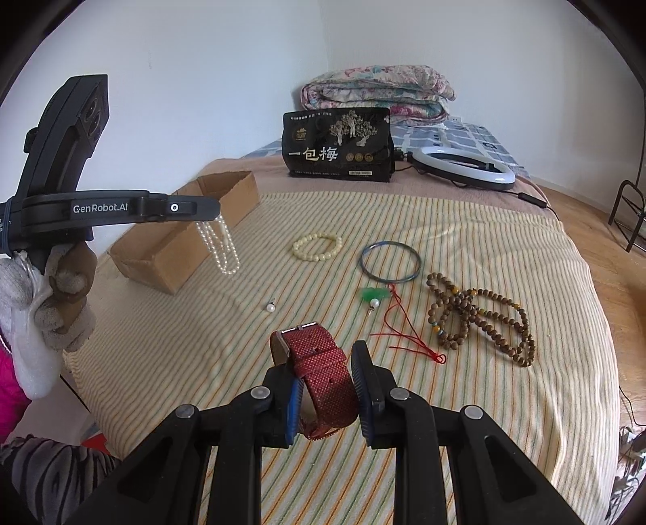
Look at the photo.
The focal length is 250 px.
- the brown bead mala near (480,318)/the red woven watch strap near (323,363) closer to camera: the red woven watch strap
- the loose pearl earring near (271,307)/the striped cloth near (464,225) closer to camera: the loose pearl earring
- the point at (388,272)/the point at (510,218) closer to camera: the point at (388,272)
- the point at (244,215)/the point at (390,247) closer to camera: the point at (390,247)
